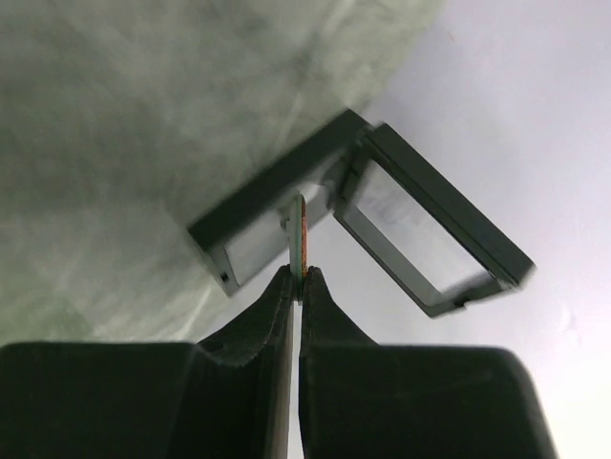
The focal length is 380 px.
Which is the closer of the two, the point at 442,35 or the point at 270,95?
the point at 270,95

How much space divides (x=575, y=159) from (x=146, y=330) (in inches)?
7.56

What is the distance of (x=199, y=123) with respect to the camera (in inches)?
3.02

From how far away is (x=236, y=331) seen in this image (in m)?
0.084

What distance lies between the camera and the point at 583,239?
0.165 meters

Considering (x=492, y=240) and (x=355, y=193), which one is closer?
(x=492, y=240)

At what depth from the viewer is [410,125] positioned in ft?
0.615

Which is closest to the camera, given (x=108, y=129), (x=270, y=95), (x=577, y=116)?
(x=108, y=129)

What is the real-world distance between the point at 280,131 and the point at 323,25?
0.032m

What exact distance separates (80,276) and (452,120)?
0.162 m

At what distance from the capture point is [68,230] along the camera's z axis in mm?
71

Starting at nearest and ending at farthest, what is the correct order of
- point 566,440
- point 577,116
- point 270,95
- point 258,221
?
point 270,95 < point 258,221 < point 577,116 < point 566,440

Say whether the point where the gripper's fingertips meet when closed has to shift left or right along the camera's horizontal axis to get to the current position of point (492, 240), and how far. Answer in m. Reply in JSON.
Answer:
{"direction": "right", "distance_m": 0.062}

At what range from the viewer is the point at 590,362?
17.9 cm

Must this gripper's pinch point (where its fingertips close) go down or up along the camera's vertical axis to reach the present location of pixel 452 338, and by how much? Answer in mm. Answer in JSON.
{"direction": "down", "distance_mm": 44}

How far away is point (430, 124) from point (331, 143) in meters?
0.081

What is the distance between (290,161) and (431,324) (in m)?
0.144

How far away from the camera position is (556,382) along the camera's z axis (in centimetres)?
19.0

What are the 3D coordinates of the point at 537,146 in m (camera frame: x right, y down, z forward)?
(0.098, -0.035, 0.163)

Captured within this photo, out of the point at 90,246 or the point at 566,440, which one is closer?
the point at 90,246

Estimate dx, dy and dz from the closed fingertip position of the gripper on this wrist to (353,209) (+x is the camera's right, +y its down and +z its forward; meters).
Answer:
(0.025, -0.027, 0.029)

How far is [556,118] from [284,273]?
0.430 feet

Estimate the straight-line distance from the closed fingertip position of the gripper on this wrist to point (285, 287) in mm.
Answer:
32

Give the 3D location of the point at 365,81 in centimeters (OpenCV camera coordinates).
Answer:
(1.7, -4.9, 12.5)

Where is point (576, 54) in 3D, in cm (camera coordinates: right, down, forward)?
(10.4, -6.9, 14.7)

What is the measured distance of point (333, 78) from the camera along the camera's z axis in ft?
0.348

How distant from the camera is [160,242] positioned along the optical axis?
0.103 metres
